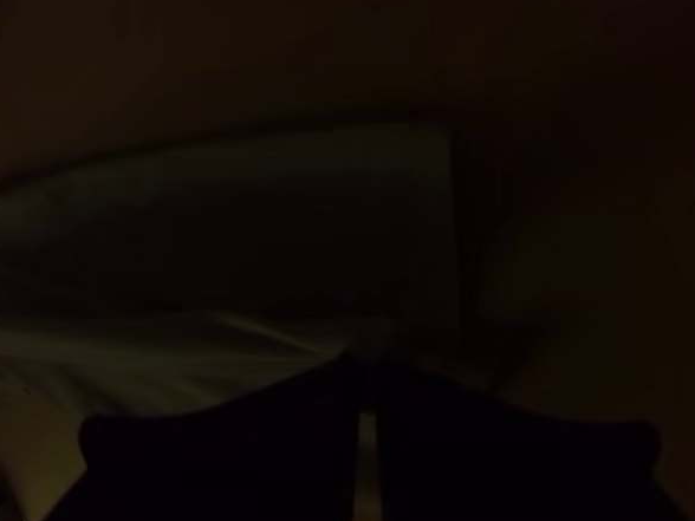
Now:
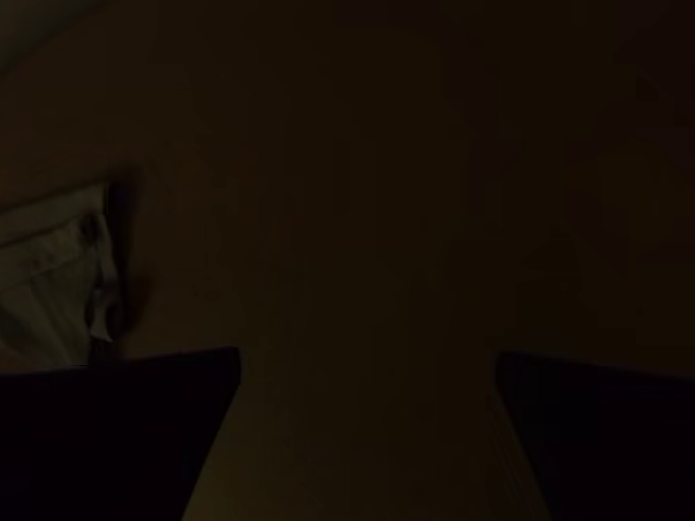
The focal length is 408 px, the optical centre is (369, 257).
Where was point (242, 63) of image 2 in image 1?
[150, 25]
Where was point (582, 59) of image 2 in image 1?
[670, 52]
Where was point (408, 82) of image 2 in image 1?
[402, 61]
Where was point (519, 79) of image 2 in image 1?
[580, 73]
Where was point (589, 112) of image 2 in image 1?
[671, 139]
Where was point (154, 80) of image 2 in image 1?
[48, 56]
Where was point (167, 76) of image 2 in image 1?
[61, 48]
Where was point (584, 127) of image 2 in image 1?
[661, 161]
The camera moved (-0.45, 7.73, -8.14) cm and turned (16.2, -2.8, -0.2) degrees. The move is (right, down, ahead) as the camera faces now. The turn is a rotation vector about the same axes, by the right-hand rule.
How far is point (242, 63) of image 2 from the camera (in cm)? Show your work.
Same point in image 1: (150, 25)
Lens distortion: too large to triangulate
Depth by eye: about 26.3 cm
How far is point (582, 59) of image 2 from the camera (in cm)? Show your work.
Same point in image 1: (670, 52)
Lens distortion: too large to triangulate
Depth by eye: about 21.2 cm
